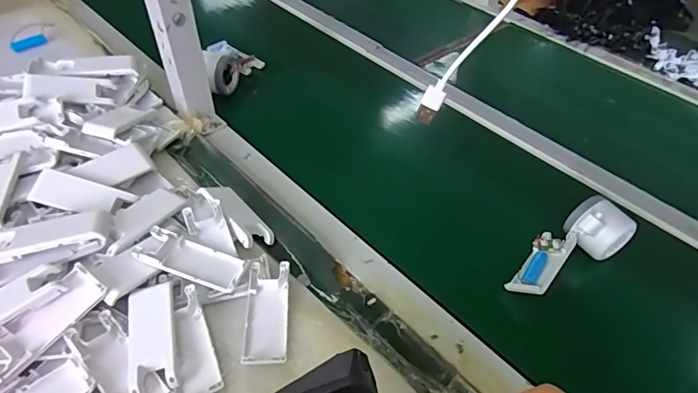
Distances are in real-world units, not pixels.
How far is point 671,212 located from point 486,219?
1.111ft

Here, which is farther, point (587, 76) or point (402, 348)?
point (587, 76)

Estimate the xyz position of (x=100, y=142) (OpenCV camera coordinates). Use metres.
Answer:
(-0.308, -0.067, 0.568)

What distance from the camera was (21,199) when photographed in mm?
476

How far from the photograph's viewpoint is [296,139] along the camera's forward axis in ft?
2.516

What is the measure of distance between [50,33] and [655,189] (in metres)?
1.035

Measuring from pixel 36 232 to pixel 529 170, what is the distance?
759mm

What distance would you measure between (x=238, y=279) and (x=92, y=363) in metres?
0.134

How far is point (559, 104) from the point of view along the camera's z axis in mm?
813

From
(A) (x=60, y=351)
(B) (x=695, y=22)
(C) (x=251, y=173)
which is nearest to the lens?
(A) (x=60, y=351)

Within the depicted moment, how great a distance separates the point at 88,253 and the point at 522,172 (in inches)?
28.21

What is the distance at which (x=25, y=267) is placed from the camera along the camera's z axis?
0.410m

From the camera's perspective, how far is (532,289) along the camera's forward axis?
0.449m

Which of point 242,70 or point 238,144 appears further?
point 242,70

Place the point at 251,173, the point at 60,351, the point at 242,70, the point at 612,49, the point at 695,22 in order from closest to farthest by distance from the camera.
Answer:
1. the point at 60,351
2. the point at 251,173
3. the point at 242,70
4. the point at 612,49
5. the point at 695,22

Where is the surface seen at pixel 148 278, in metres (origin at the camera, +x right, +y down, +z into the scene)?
(-0.190, 0.078, 0.428)

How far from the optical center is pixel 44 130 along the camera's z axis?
0.548 m

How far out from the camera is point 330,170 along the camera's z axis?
2.669ft

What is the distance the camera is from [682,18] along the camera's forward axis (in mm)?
981

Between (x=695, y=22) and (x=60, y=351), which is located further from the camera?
(x=695, y=22)

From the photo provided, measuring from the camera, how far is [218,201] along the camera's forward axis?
487 mm

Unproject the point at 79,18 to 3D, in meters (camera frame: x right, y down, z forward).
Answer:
(-0.481, -0.316, 0.827)

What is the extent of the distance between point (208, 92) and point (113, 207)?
219 millimetres
